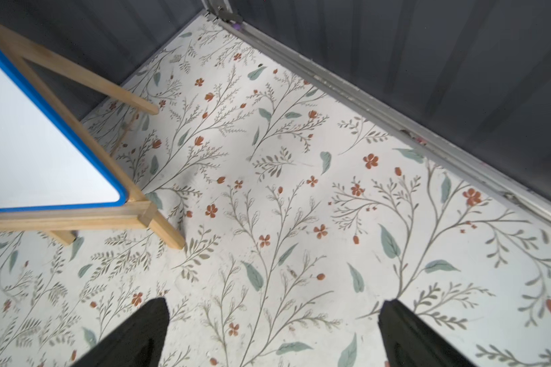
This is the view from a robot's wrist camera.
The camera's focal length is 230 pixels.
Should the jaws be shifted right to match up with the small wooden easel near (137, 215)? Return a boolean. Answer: False
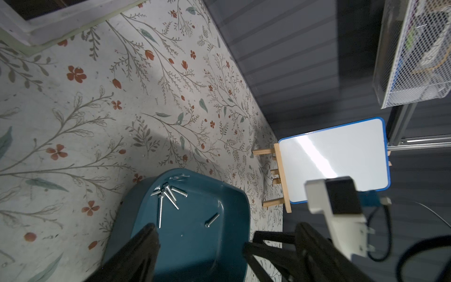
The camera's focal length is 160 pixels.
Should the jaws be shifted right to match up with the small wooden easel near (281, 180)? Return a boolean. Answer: True
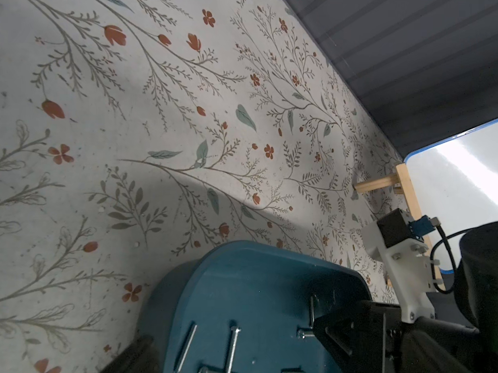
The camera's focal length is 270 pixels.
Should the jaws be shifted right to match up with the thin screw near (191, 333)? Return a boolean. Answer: False
